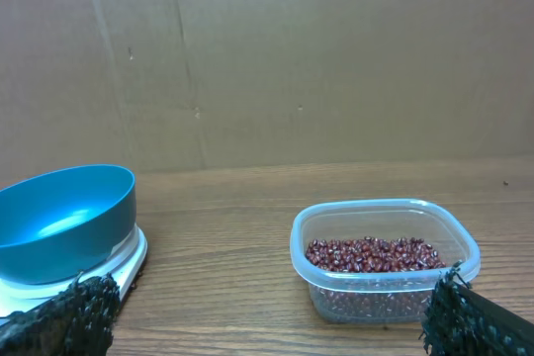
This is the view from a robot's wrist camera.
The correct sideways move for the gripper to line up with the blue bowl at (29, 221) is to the left.
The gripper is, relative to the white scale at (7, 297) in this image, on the right.
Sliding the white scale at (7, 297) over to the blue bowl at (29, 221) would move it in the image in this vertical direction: up.
